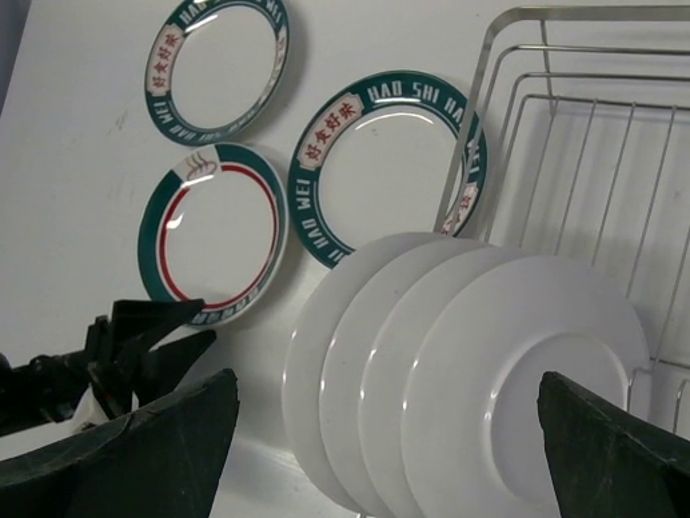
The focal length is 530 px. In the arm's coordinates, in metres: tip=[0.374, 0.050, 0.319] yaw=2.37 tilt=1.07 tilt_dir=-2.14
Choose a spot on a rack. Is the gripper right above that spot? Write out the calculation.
Rack: at (687, 174)
Going straight down, the gripper lands at: (495, 392)
Gap right in the picture ≈ 0.125 m
Gap up in the picture ≈ 0.169 m
Picture right, in the arm's axes = (cos(yaw), sin(yaw)) = (cos(2.37), sin(2.37)) = (-0.717, 0.697)
Picture up, in the arm's axes = (-sin(yaw), cos(yaw)) = (-0.697, -0.717)
Move = gap right × picture right + gap up × picture up = 0.125 × (-0.717, 0.697) + 0.169 × (-0.697, -0.717) = (-0.207, -0.034) m
New position = tip + move = (0.374, 0.050) + (-0.207, -0.034) = (0.167, 0.016) m
Length of the move = √((-0.207)² + (-0.034)²) = 0.210 m
Lined up (within 0.02 m)? 0.210 ≥ 0.02, so no
